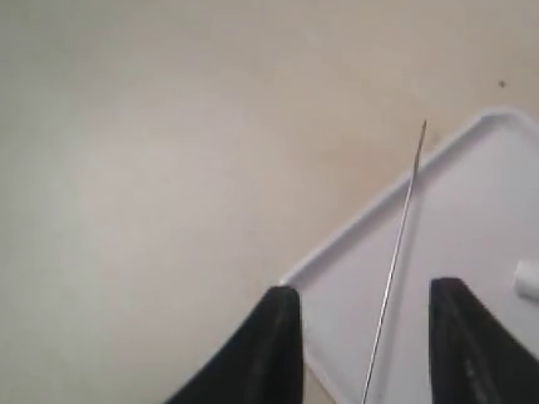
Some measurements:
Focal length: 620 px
**Question:** How far forward must the end effector still travel before its fingertips draw even with the thin metal skewer? Answer in centimeters. Round it.
**Answer:** 31 cm.

**Question:** How far away is the white tray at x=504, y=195 from the hand's fingertips? Answer in centimeters. Round it.
**Answer:** 39 cm.

**Question:** how far left or right do the fingers have to go to be in line with the thin metal skewer
Answer in centimeters. Round it.
**Answer:** Right: 3 cm.

